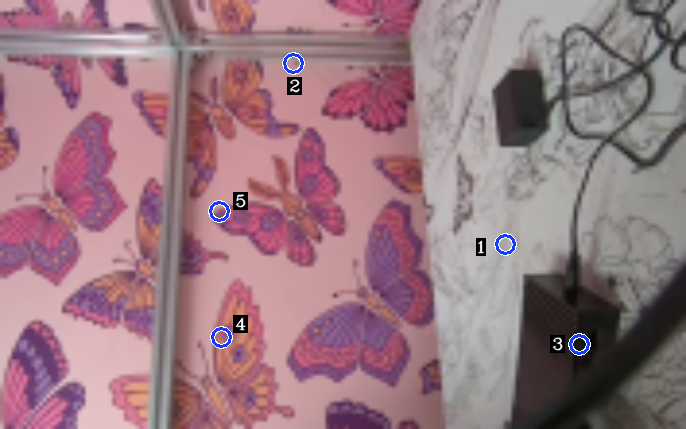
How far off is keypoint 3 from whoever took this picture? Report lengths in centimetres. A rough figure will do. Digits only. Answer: 31
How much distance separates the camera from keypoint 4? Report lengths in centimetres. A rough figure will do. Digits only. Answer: 69
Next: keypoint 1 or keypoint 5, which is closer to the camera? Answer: keypoint 1
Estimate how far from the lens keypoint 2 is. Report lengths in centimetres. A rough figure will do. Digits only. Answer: 81
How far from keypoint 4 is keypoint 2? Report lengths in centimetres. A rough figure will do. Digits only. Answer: 44
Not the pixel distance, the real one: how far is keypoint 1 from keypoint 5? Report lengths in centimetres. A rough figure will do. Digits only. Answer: 45
